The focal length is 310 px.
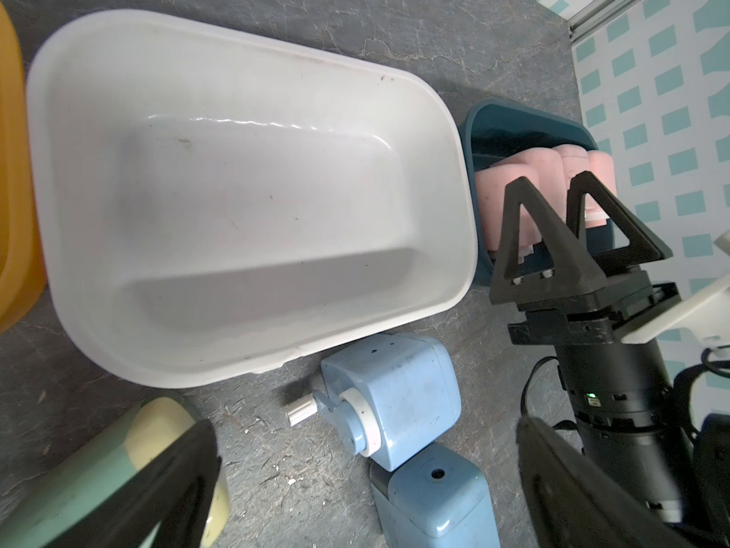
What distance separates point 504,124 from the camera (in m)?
0.310

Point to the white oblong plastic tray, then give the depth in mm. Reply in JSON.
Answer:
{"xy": [253, 190], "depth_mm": 217}

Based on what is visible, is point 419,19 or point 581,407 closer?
point 581,407

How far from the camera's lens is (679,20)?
0.457m

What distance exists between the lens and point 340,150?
255mm

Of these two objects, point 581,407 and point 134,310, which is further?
point 581,407

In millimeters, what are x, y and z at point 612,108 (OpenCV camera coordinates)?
(439, -275, 537)

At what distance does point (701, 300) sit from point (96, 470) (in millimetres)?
282

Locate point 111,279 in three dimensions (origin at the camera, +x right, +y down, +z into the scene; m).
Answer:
(-0.141, 0.003, 0.169)

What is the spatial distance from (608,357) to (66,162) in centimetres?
28.6

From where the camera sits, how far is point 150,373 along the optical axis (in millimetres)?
128

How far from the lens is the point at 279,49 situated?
169mm

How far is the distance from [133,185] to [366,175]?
0.167m

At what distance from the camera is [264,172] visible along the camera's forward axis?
0.221m

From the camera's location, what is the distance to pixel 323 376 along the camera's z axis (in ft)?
0.767

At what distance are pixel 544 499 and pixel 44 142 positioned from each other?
0.202 metres

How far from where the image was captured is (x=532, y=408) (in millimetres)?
362

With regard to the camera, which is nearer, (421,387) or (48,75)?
(48,75)
